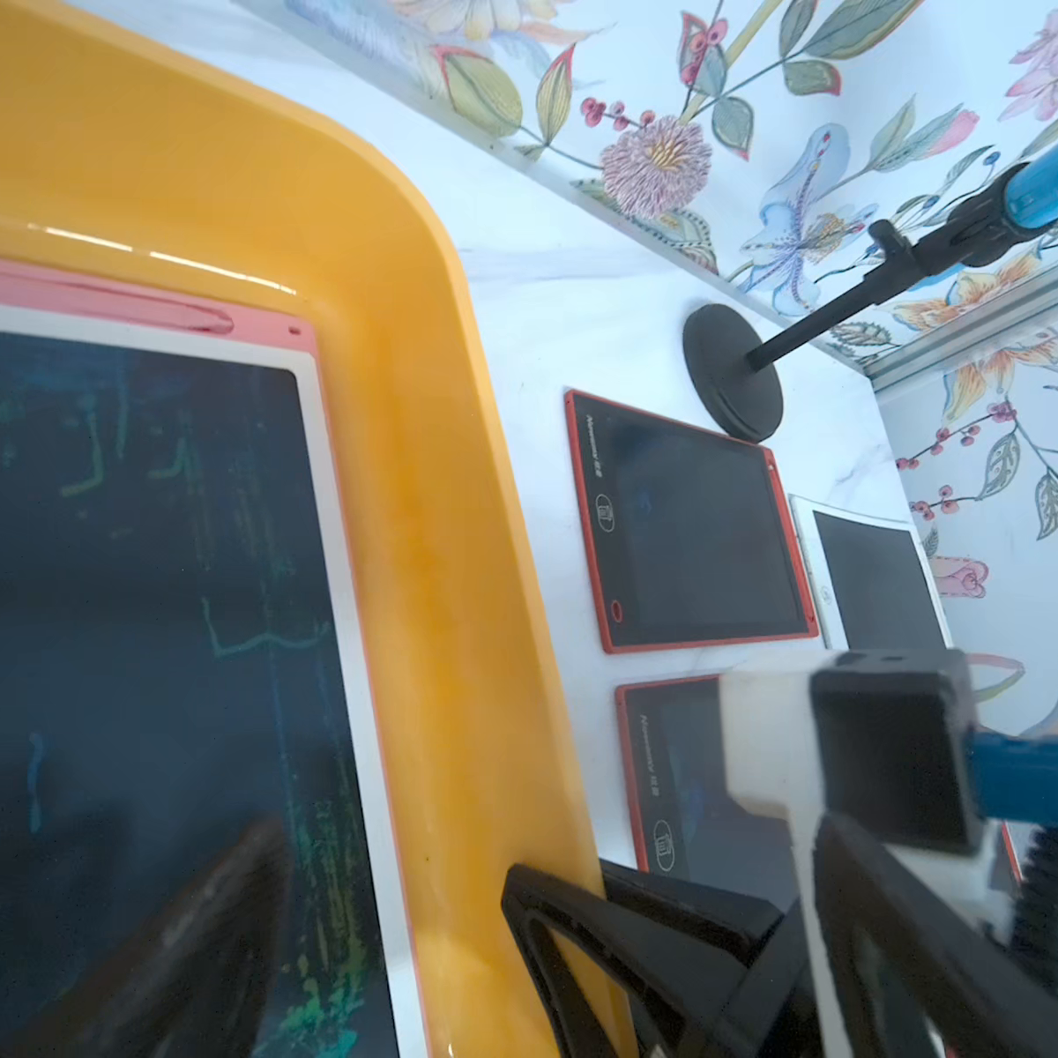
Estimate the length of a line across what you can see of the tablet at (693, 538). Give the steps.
True span ≈ 13.9 cm
Edge pixels: (675, 420), (710, 643)
Span in the image = sqrt((710 - 675)^2 + (643 - 420)^2) = 226 px
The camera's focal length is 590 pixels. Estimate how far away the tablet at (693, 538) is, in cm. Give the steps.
Distance = focal length * true span / span in the image = 590 * 13.9 / 226 = 36.3 cm
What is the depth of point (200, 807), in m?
0.172
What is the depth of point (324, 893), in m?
0.184
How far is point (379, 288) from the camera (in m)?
0.239
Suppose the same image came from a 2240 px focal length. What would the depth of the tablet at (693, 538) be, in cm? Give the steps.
Distance = focal length * true span / span in the image = 2240 * 13.9 / 226 = 137.8 cm
